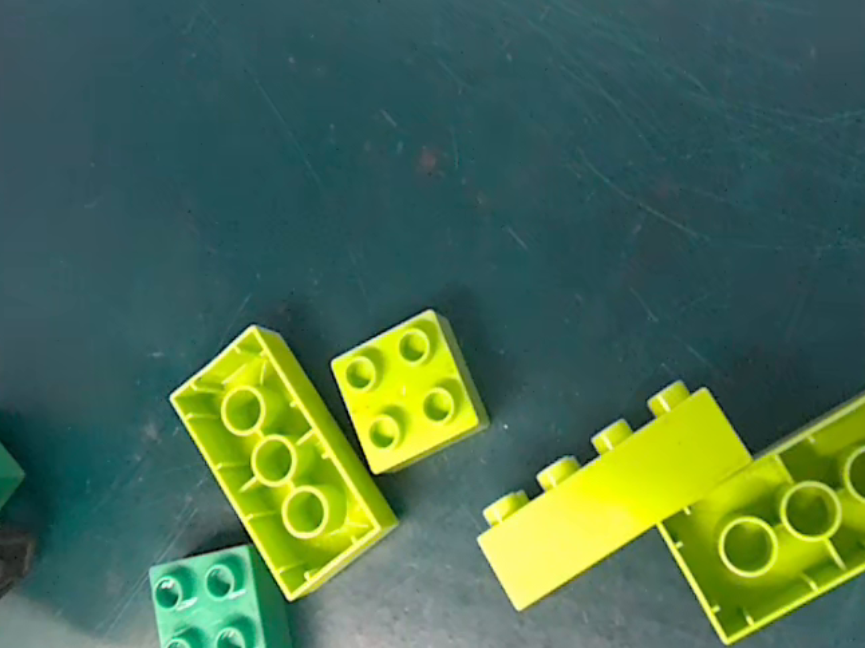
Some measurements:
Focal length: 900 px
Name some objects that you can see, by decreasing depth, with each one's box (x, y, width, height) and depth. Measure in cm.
lime green toy brick: [170, 327, 226, 273]; 25.0 cm
lime green toy brick: [332, 309, 154, 165]; 24.3 cm
lime green toy brick: [479, 383, 271, 228]; 21.6 cm

